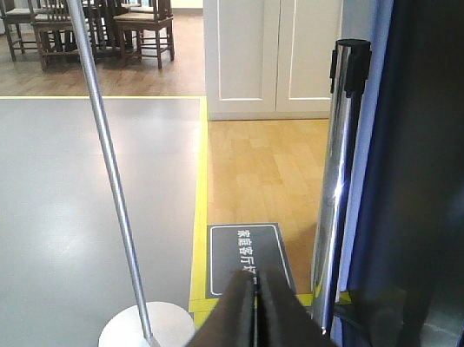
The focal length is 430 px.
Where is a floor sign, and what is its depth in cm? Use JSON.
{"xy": [247, 260], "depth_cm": 159.4}
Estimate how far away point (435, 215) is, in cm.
84.1
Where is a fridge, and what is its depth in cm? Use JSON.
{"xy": [438, 191], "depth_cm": 82.6}
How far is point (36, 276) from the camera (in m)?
1.497
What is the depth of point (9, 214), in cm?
185.2
